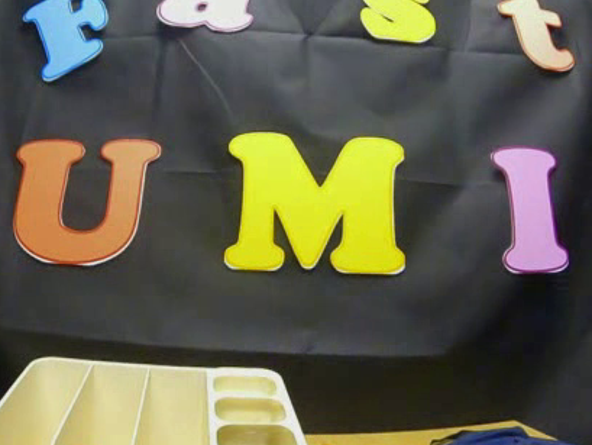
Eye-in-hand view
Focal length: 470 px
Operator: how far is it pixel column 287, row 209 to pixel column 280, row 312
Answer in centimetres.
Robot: Best guess: 21.9 centimetres.
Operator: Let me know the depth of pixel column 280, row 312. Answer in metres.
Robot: About 0.813 metres from the camera.
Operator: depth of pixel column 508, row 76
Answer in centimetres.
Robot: Estimated at 90.9 centimetres.
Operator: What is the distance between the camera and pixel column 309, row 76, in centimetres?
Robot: Around 93.6 centimetres.
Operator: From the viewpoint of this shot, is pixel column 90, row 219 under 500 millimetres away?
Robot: no
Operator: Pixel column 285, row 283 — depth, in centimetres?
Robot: The camera is 83.1 centimetres from pixel column 285, row 283.
